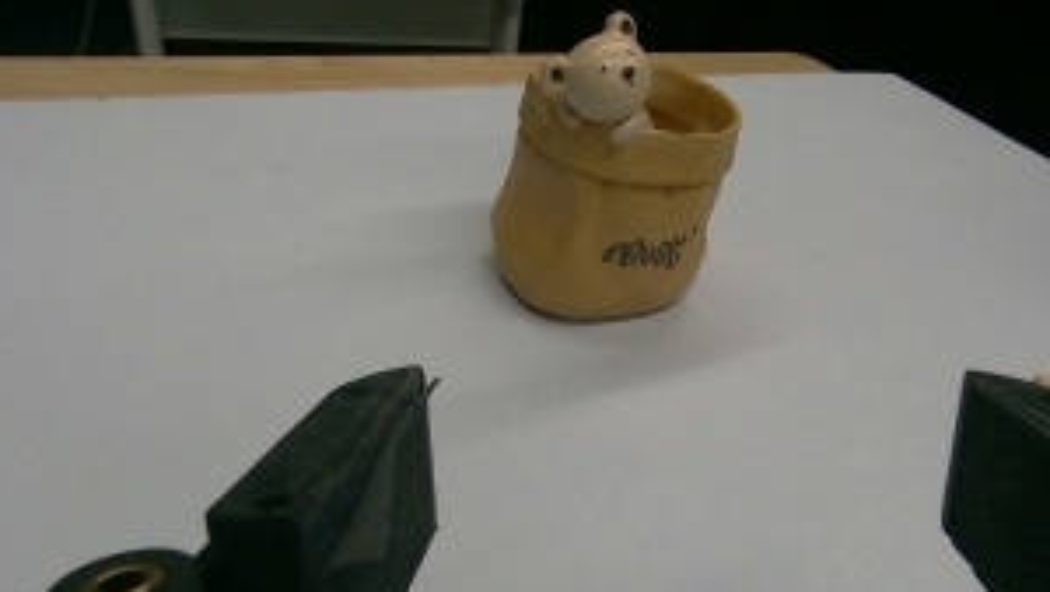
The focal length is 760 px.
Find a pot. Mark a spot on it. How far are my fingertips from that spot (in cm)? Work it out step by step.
Where the fingertips would meet: pixel (681, 432), depth ~ 11.4 cm
Pot: pixel (621, 197), depth ~ 25.8 cm
Forward = object depth - fingertip depth = 25.8 - 11.4 = 14.4 cm
Right of the fingertips ~ -0.8 cm
Down from the fingertips ~ -7.0 cm
Total distance = sqrt(forward**2 + right**2 + down**2) = sqrt(14.4**2 + (-0.8)**2 + (-7.0)**2) = 16.0 cm
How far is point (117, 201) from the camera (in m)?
0.289
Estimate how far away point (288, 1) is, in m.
1.529
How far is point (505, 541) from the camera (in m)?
0.208
